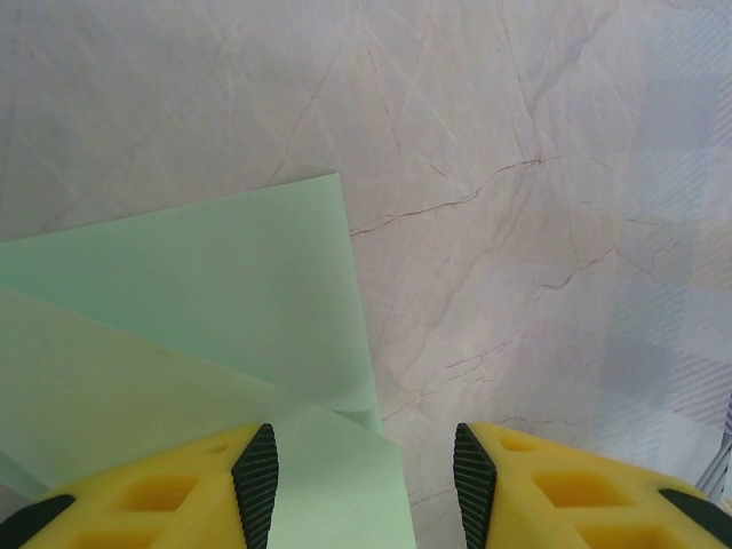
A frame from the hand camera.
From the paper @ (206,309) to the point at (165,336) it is 0.8 cm.
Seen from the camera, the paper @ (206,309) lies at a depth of 8.1 cm.
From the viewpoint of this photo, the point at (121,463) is 7.6 cm away.
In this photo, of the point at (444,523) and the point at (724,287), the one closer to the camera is the point at (444,523).
